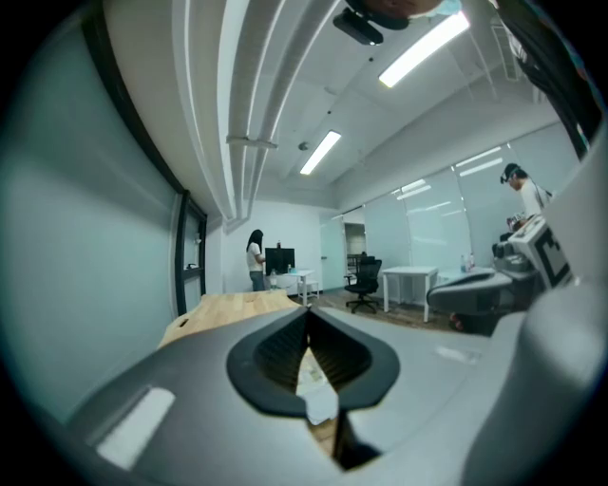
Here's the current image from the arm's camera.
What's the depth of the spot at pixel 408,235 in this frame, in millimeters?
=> approximately 2541 mm
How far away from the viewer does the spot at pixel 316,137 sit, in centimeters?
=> approximately 260.2 cm
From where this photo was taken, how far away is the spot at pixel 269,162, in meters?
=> approximately 3.214 m
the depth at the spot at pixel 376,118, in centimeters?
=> approximately 207.0 cm
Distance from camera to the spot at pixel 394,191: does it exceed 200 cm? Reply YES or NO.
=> YES
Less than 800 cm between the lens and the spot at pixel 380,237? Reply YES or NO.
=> YES
